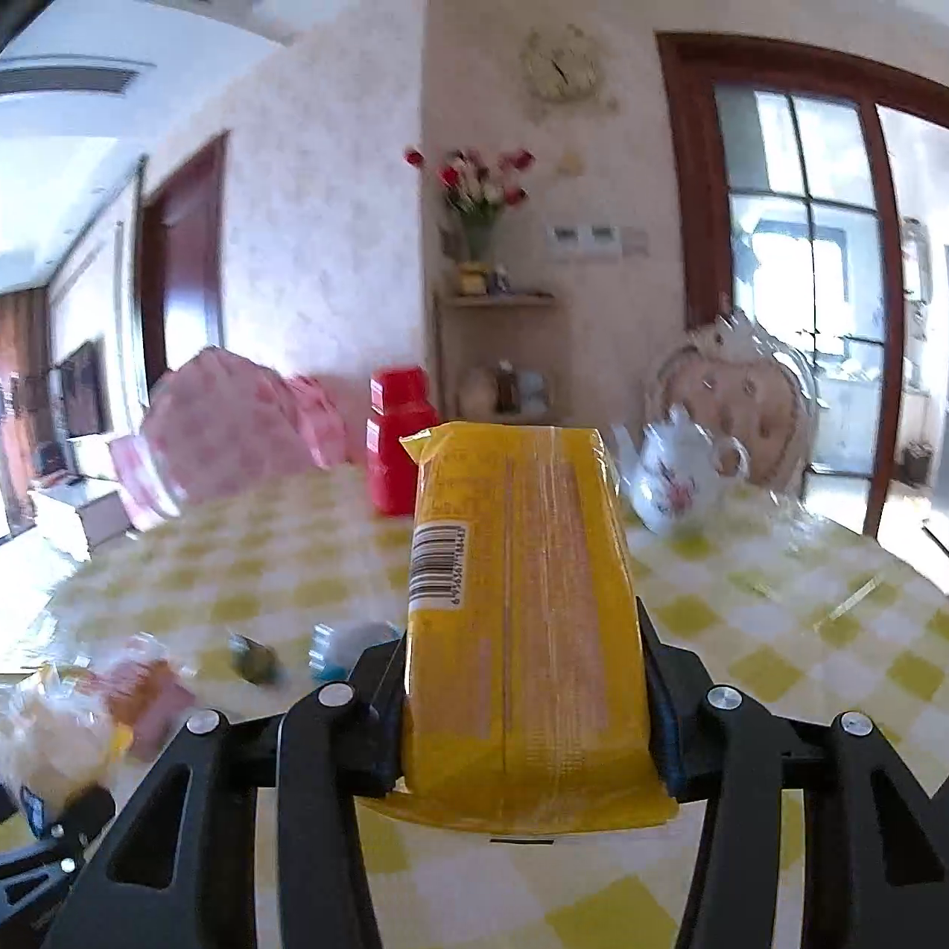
Operator: After rotating the image a quarter turn to the right, would the barcode sit above or below the teapot?
Robot: above
Operator: Which side of the barcode, right or left as the camera sees it, would you poke so that it slides farther from the teapot?
Robot: right
Operator: Would the barcode lead if the barcode and the teapot got reeled in toward the camera together?
Robot: yes
Operator: Judging sizes from this photo as if everything were the same distance away, would you underestimate or overestimate the size of the teapot relative to the barcode?
Robot: underestimate
Operator: Is the yellow checked cloth near (793, 610) closest to the right or left edge of the photo?
Robot: right
